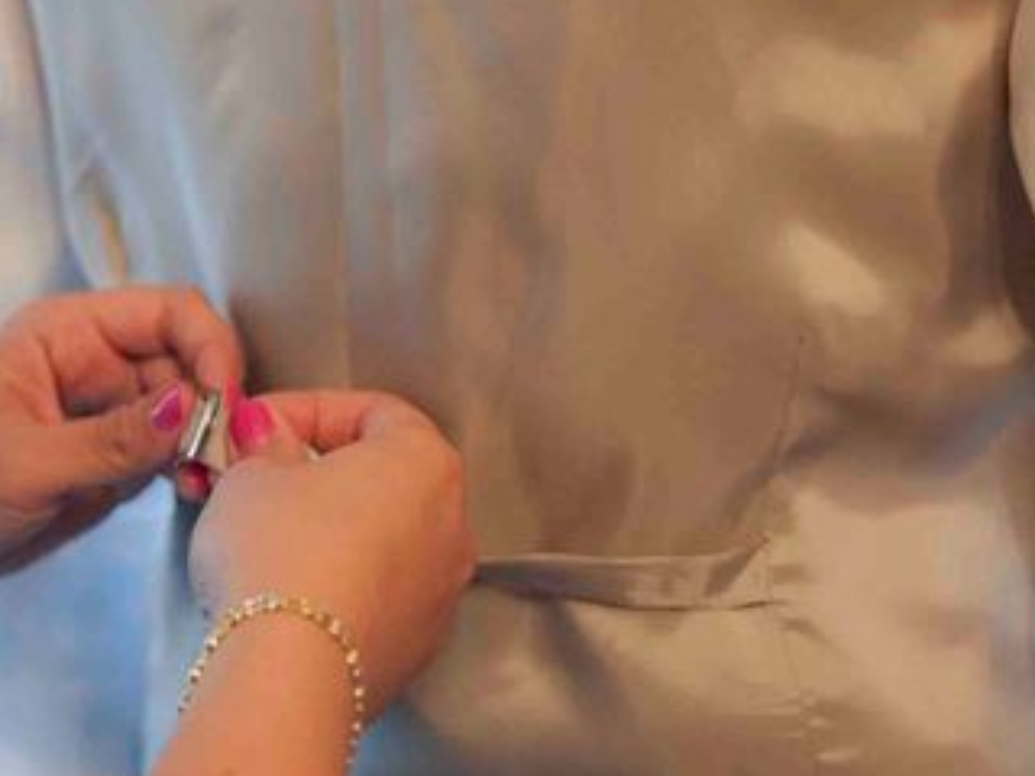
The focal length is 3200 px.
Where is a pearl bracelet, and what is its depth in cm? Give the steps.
Pixel: (308, 619)
Endpoints: (211, 625), (367, 683)
Size in pixels = √((367 - 211)² + (683 - 625)²) = 166 px
Physical size ≈ 5.6 cm
Depth = focal length · physical size / size in pixels = 3200 · 5.6 / 166 = 108.0 cm
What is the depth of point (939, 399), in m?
1.117
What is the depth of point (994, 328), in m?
1.112
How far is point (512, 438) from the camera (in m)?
1.189
